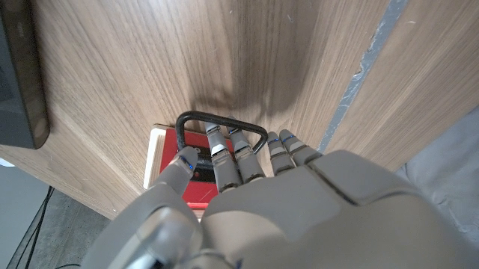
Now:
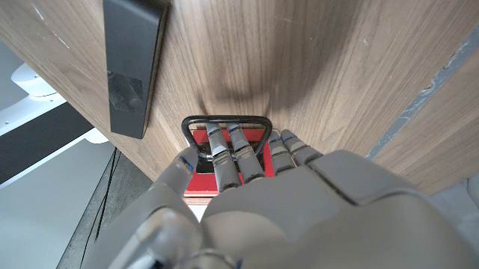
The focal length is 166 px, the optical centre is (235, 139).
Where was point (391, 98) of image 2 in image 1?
[327, 84]
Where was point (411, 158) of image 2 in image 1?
[357, 148]
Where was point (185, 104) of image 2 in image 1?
[95, 99]
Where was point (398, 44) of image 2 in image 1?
[322, 22]
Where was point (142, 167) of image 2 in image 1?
[63, 188]
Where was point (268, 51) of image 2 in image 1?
[184, 27]
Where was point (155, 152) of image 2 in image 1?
[74, 167]
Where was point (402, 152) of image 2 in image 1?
[348, 143]
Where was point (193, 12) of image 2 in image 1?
out of view
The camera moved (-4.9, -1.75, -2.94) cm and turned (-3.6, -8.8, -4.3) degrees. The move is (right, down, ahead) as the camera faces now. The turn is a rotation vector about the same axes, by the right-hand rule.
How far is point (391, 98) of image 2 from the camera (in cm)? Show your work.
Same point in image 1: (327, 84)
Lens distortion: small, but non-square pixels can throw off triangulation
Estimated depth ≈ 21.6 cm
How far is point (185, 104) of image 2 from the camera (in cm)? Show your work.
Same point in image 1: (95, 99)
Lens distortion: small
Without the rotation = (95, 99) rotated by (3.6, 8.8, 4.3) degrees = (135, 84)
Shift in x = 135 - 185 = -50 px
Pixels from centre = 135 - 235 = -100 px
Depth = (focal length · move right - pixels from centre · move ahead) / shift = (166 · (-4.9) - (-100) · (-2.94)) / (-50) = (-813.4 - 294) / (-50) = -1107.4 / (-50) = 22.1 cm
